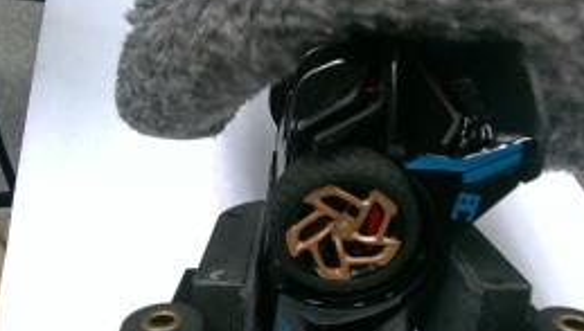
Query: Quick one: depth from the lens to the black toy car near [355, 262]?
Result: about 7.2 centimeters
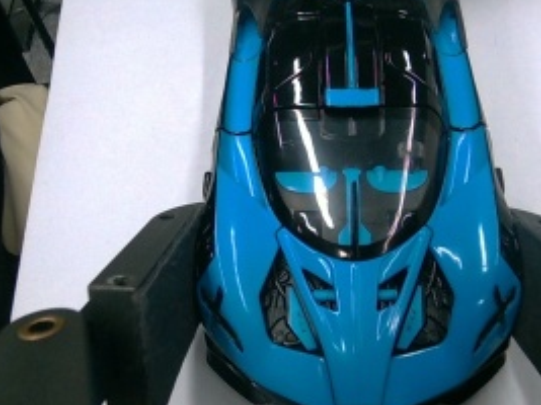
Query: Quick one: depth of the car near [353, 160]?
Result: about 7.5 centimeters
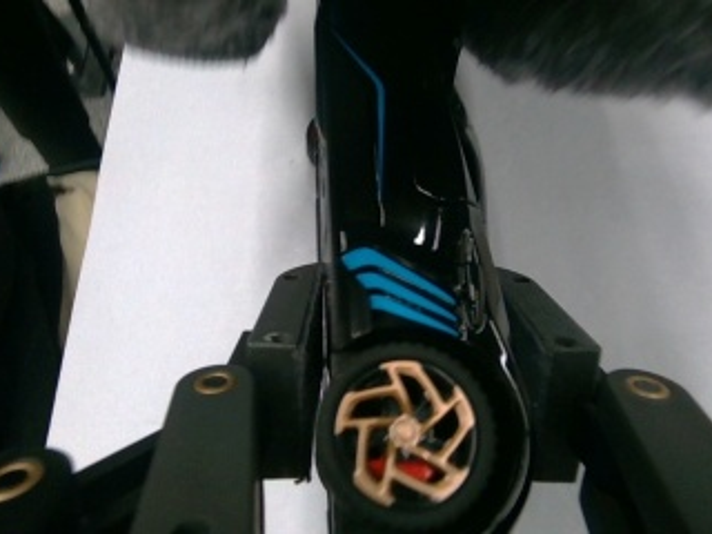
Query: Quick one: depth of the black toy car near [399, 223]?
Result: about 8.4 centimeters
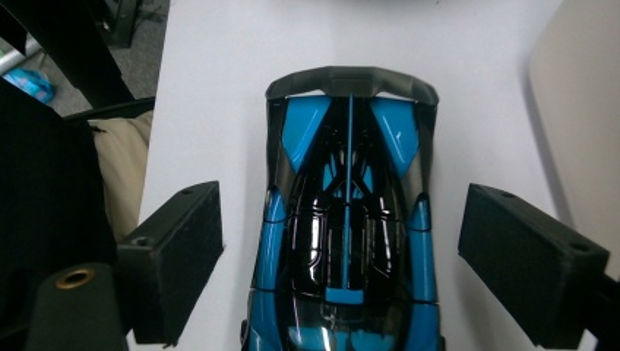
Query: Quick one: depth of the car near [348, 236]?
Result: about 10.5 centimeters
